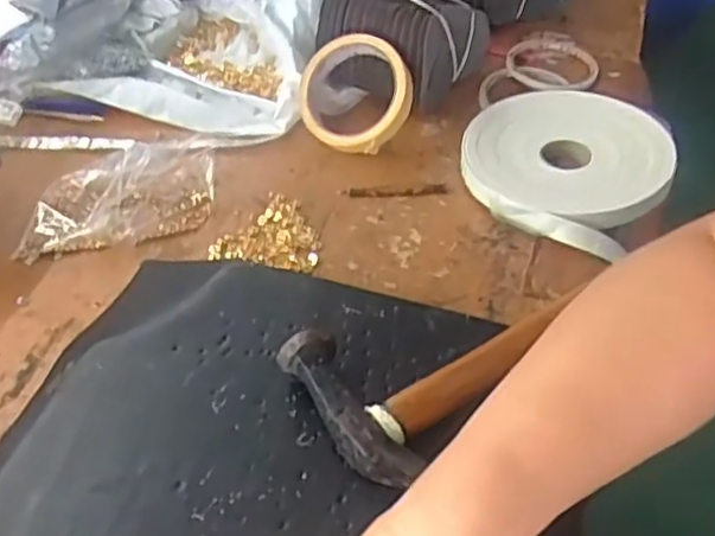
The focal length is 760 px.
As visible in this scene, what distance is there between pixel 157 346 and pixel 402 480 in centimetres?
17.6

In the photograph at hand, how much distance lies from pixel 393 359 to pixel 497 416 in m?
0.162

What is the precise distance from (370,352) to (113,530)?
0.567 feet

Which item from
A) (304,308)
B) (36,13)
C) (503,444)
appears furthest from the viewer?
(36,13)

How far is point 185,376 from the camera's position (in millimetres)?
449

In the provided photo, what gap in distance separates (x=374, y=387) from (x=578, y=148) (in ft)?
0.938

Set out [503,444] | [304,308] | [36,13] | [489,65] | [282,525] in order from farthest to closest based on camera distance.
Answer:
[489,65]
[36,13]
[304,308]
[282,525]
[503,444]

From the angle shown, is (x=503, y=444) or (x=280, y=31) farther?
(x=280, y=31)

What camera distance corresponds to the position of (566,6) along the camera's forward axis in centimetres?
79.3

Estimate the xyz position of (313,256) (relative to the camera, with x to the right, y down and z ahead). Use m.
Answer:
(-0.031, -0.008, 0.541)

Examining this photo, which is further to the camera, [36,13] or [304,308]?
[36,13]

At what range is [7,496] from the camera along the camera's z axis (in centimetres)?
39.5

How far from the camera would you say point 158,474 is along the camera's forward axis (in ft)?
1.330

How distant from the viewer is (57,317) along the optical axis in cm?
50.8

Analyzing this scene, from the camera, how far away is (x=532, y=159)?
1.963 ft

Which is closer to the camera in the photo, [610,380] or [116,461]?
[610,380]

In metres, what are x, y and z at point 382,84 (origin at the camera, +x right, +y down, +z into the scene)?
(0.022, -0.160, 0.662)

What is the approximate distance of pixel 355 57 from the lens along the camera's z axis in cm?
64.2

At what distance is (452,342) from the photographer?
0.465 metres

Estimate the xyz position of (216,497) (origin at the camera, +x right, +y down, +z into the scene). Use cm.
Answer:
(-7.3, 12.0, 39.6)

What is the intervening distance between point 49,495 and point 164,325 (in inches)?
4.80

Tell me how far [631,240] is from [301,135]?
27.1cm

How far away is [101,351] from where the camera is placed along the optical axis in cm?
46.1
